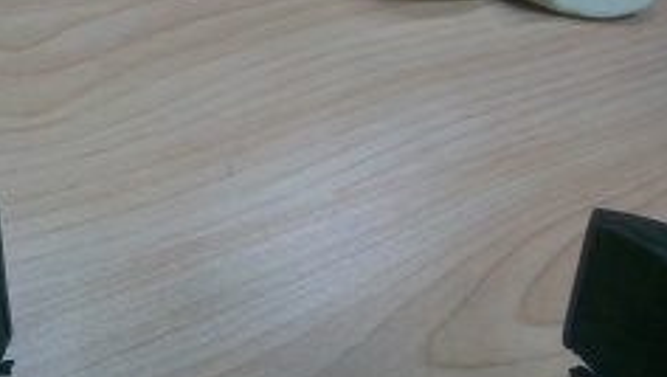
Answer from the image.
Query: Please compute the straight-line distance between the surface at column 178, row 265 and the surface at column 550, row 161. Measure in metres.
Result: 0.112 metres
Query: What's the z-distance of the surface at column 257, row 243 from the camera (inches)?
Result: 5.4 inches
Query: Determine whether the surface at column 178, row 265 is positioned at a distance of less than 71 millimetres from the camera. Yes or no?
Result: No
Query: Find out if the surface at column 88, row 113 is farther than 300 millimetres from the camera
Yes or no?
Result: No
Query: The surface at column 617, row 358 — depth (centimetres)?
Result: 9.0 centimetres
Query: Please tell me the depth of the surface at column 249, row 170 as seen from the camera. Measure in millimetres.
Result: 151 millimetres
